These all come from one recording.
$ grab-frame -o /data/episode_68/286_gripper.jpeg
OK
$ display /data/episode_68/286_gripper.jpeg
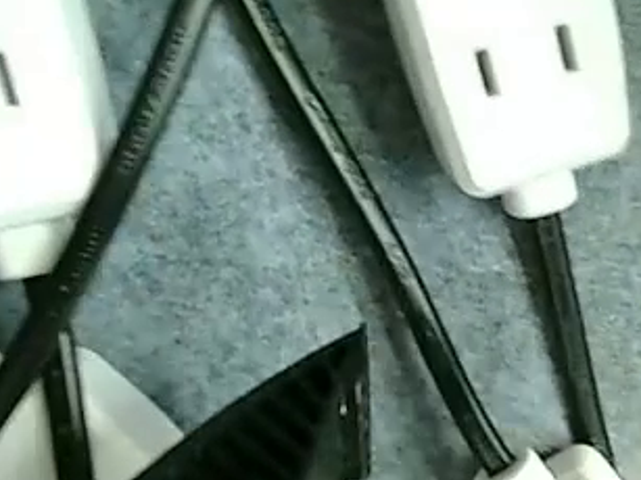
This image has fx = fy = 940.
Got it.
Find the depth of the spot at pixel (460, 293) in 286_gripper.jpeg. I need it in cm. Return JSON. {"result_cm": 16.0}
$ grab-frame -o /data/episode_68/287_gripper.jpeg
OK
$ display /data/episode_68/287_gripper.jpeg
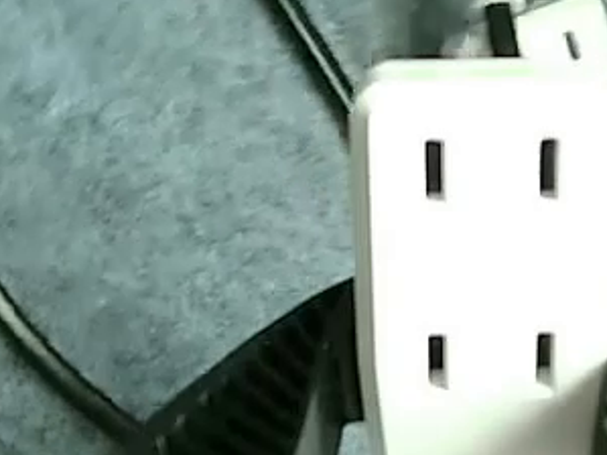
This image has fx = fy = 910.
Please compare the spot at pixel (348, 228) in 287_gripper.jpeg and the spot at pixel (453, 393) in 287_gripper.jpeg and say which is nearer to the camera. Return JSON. {"result": "spot at pixel (453, 393) in 287_gripper.jpeg"}
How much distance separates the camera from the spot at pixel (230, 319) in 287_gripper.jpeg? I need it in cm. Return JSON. {"result_cm": 19.6}
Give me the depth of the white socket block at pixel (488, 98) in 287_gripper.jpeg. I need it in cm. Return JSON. {"result_cm": 9.9}
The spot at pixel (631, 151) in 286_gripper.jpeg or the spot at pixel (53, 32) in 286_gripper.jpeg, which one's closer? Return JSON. {"result": "spot at pixel (53, 32) in 286_gripper.jpeg"}
